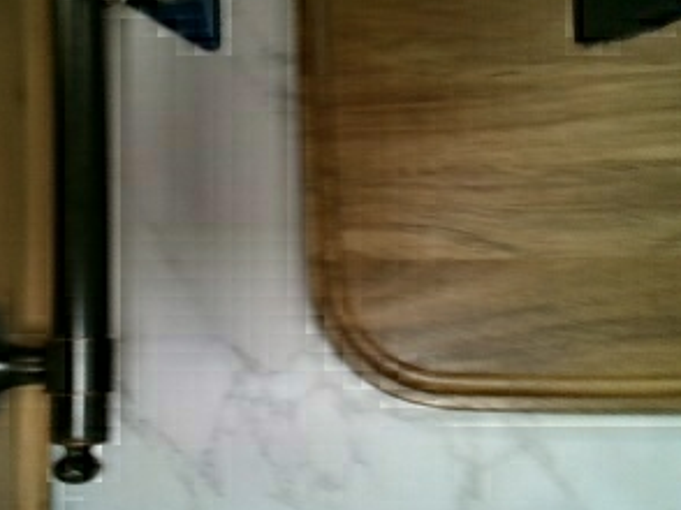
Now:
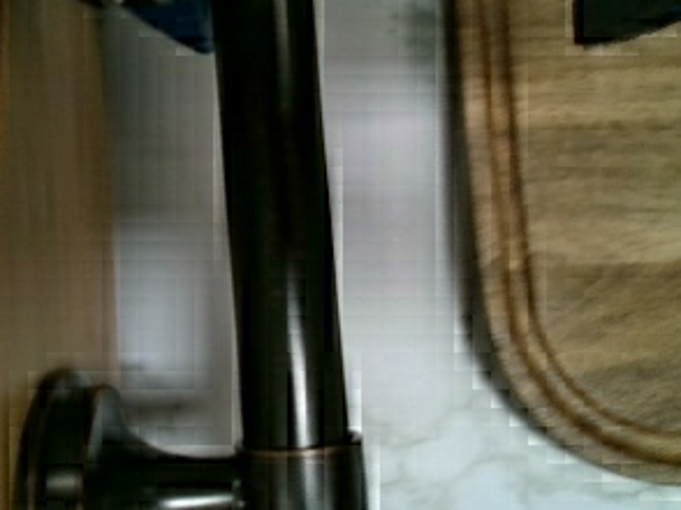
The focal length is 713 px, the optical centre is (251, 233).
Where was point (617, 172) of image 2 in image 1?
[401, 199]
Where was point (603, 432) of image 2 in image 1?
[383, 367]
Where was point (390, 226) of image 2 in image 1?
[262, 232]
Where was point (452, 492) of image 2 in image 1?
[296, 408]
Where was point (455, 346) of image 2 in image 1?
[301, 312]
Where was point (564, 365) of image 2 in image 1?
[362, 323]
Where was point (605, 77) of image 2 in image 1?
[396, 137]
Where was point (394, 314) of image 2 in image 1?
[263, 290]
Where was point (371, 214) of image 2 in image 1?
[251, 225]
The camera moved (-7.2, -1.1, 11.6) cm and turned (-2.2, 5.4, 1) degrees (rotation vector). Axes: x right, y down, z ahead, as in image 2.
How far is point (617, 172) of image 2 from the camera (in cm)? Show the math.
Same point in image 1: (401, 199)
Lens distortion: small
Corrected for the turn = (401, 199) rotated by (2.2, -5.4, -1) degrees = (331, 170)
Parallax in x = 331 - 617 = -286 px
Pixels from centre = 331 - 251 = 80 px
Depth = (focal length × move right - pixels from centre × move ahead) / parallax = (713 × (-7.2) - 80 × 11.6) / (-286) = (-5133.6 - 928) / (-286) = -6061.6 / (-286) = 21.2 cm
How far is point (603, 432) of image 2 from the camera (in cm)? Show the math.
Same point in image 1: (383, 367)
Lens distortion: small
Corrected for the turn = (383, 367) rotated by (2.2, -5.4, -1) degrees = (316, 336)
Parallax in x = 316 - 603 = -287 px
Pixels from centre = 316 - 251 = 65 px
Depth = (focal length × move right - pixels from centre × move ahead) / parallax = (713 × (-7.2) - 65 × 11.6) / (-287) = (-5133.6 - 754) / (-287) = -5887.6 / (-287) = 20.5 cm
